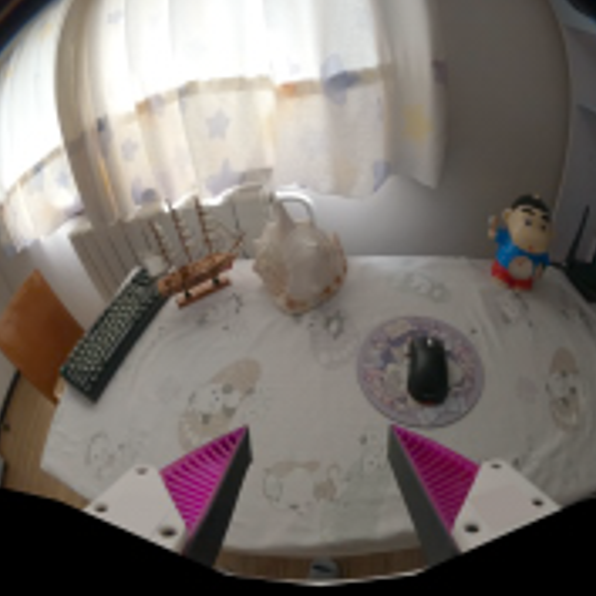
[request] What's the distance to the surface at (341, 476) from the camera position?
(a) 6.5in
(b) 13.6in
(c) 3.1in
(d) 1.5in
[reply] b
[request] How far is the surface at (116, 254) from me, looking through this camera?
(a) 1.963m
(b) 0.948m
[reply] b
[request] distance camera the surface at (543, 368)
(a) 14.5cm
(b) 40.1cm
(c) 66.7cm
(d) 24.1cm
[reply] b
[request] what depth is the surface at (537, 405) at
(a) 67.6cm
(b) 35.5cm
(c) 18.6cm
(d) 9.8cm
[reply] b
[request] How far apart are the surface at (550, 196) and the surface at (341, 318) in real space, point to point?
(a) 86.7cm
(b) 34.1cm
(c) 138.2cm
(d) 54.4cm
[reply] a
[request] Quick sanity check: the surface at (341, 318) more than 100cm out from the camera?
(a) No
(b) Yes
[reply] a
